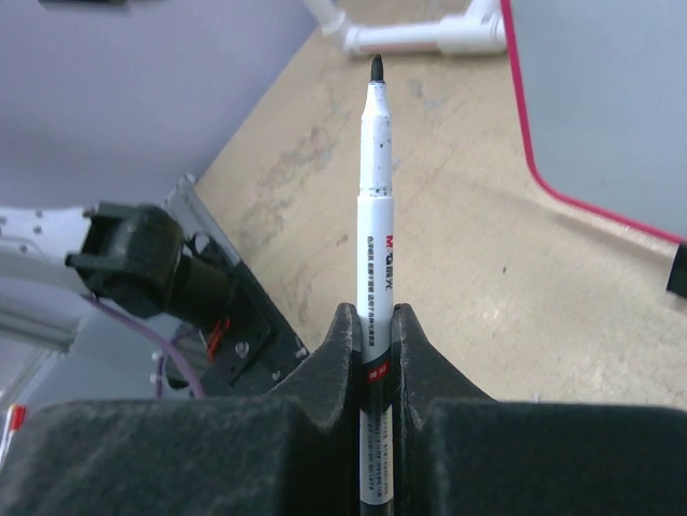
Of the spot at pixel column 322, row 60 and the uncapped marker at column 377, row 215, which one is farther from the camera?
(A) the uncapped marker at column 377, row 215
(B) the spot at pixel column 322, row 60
(B) the spot at pixel column 322, row 60
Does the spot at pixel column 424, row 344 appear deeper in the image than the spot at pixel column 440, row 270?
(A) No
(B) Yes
(A) No
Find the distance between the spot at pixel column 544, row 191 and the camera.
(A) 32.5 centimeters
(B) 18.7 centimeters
(A) 32.5 centimeters
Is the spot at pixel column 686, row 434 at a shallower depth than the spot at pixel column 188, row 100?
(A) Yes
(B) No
(A) Yes
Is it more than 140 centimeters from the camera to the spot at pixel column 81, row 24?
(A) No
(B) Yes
(A) No
